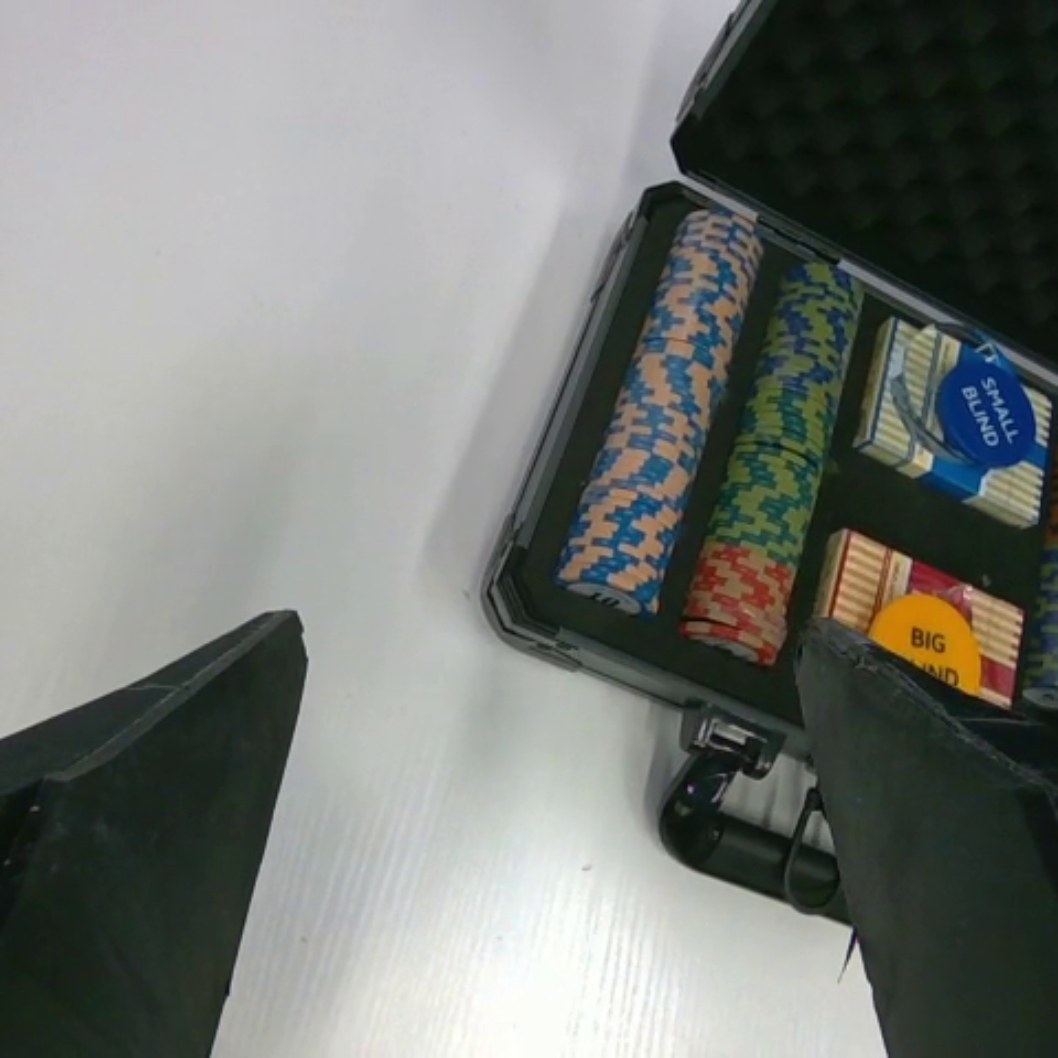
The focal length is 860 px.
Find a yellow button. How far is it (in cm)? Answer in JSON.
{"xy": [922, 629], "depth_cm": 32.7}
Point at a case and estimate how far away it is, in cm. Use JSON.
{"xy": [1001, 164], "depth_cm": 34.4}
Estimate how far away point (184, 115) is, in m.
0.370
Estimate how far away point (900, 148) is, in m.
0.350
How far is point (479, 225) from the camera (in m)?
0.399
